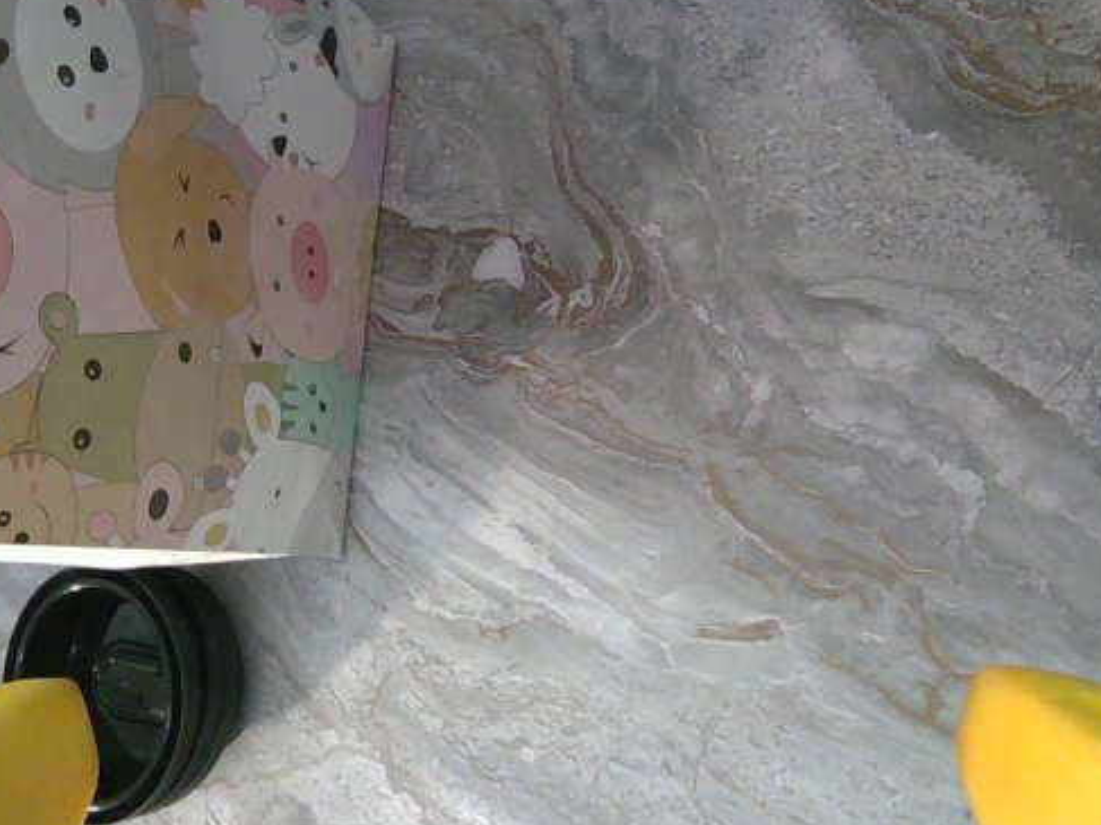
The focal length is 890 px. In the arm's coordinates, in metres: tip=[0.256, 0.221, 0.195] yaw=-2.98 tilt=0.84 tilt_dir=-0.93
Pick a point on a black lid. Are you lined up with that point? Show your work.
Black lid: at (145, 643)
Spot straight below the gripper: (819, 660)
Error right in the picture ≈ -0.235 m
Error up in the picture ≈ 0.009 m
Picture right, in the arm's axes = (cos(yaw), sin(yaw)) = (cos(-2.98), sin(-2.98)) = (-0.987, -0.161)
Picture up, in the arm's axes = (-sin(yaw), cos(yaw)) = (0.161, -0.987)
Move = error right * picture right + error up * picture up = -0.235 * (-0.987, -0.161) + 0.009 * (0.161, -0.987) = (0.233, 0.029) m
New position = tip + move = (0.256, 0.221) + (0.233, 0.029) = (0.489, 0.250) m
Length of the move = sqrt(0.233^2 + 0.029^2) = 0.235 m
Lined up (within 0.02 m)? 0.235 >= 0.02, so no
